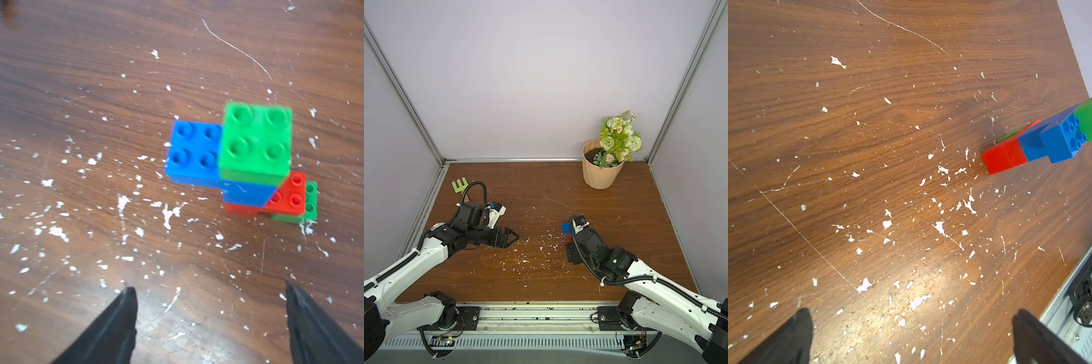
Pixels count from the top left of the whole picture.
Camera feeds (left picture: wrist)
The picture puts the spot at [30, 352] at a depth of 23.3 cm.
The spot at [171, 102] appears at a camera distance of 27.9 cm.
The giraffe at [251, 164] sits 9.1 cm from the camera.
